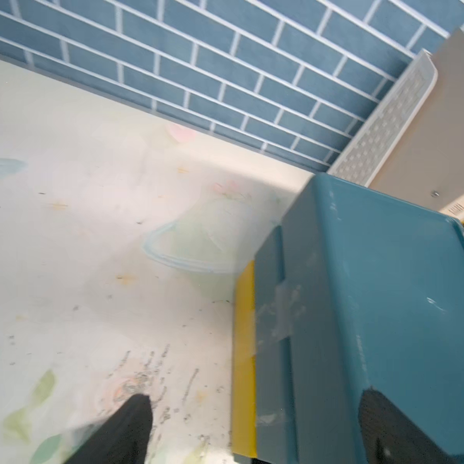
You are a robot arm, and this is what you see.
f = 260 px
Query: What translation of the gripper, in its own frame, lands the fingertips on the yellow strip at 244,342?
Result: Left by 0.013 m, down by 0.151 m, forward by 0.170 m
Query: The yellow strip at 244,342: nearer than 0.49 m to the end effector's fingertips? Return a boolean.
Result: True
